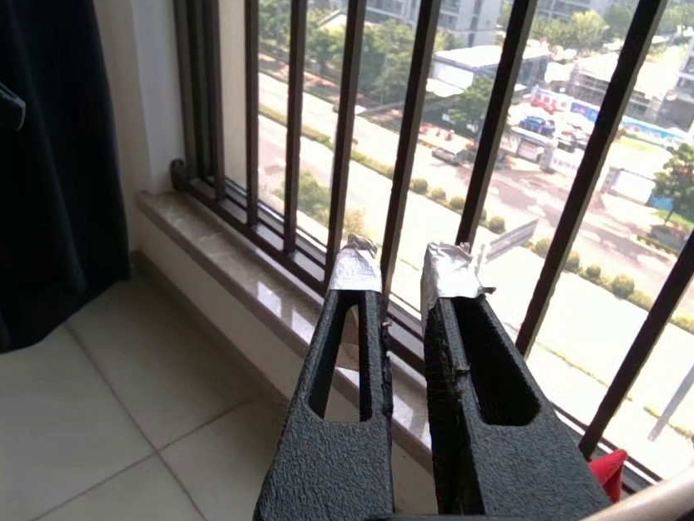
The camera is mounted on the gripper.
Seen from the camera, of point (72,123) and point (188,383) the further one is point (188,383).
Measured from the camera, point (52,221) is 52 centimeters away.
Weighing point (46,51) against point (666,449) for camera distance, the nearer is point (46,51).
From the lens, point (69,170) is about 55 centimeters away.
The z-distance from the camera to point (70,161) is 54 centimeters.
